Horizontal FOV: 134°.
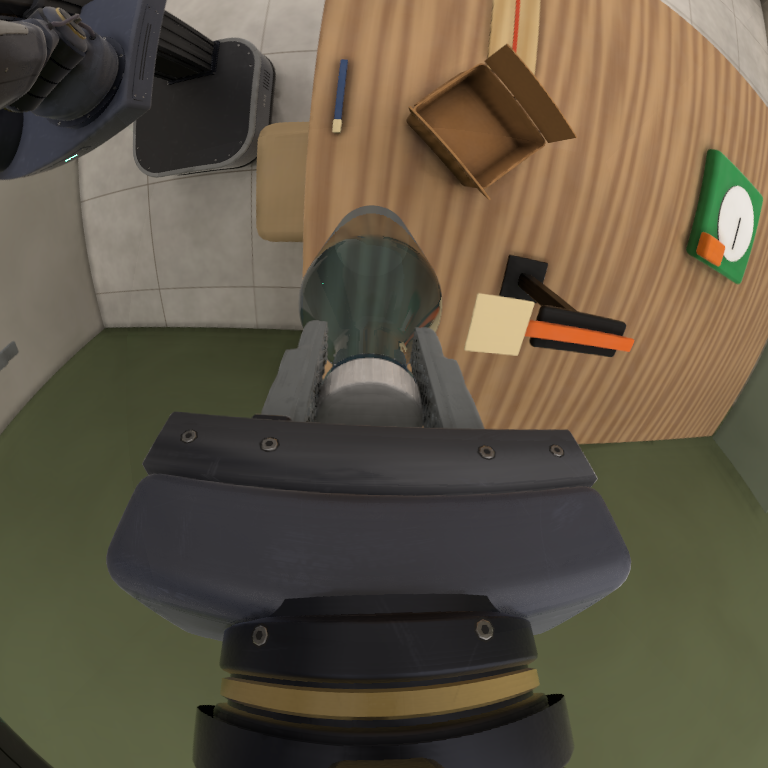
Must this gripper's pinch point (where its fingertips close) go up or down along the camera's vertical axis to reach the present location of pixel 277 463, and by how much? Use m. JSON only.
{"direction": "down", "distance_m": 0.038}

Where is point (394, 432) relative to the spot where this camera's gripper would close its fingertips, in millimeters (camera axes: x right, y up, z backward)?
(9, -33, 85)

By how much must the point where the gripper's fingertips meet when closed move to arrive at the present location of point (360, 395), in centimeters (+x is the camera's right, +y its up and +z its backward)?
(-0.1, -2.5, 4.6)

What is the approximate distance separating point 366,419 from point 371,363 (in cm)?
2.1

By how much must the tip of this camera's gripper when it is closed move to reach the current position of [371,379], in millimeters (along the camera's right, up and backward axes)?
(3, -20, 48)

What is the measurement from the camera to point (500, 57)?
0.852 feet

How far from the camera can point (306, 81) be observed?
0.813 metres

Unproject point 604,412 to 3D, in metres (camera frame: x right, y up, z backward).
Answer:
(0.655, -0.085, -0.823)

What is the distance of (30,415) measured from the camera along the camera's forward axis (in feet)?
2.439

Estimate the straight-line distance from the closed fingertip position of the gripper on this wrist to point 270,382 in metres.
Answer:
1.007

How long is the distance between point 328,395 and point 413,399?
0.101 ft

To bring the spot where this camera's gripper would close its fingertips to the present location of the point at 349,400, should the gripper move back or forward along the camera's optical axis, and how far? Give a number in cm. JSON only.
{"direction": "back", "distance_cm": 4.5}

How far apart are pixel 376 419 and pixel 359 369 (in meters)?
0.020

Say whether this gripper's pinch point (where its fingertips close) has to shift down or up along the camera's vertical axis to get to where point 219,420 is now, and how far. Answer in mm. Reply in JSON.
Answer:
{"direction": "down", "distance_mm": 30}

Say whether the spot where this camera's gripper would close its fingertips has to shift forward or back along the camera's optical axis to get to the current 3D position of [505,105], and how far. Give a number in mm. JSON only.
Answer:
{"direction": "forward", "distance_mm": 192}

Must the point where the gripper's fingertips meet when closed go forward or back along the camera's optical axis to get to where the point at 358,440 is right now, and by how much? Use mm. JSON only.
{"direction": "back", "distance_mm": 88}

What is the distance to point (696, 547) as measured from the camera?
0.601 m

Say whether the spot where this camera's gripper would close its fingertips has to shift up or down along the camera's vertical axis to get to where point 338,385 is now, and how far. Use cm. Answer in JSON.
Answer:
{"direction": "down", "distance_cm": 2.2}

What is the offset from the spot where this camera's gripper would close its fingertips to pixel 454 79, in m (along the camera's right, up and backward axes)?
(0.105, 0.401, -0.147)

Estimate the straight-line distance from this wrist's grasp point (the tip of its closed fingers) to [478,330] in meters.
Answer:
0.247
